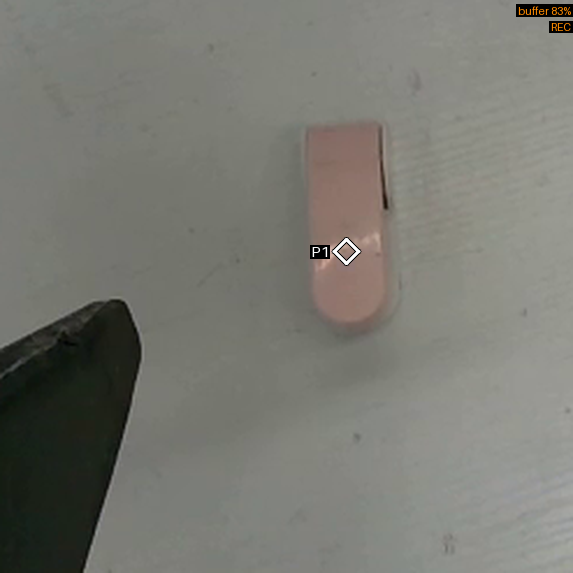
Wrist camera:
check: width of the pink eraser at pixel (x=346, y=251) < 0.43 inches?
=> no
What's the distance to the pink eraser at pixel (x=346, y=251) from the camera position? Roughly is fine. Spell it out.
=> ten inches
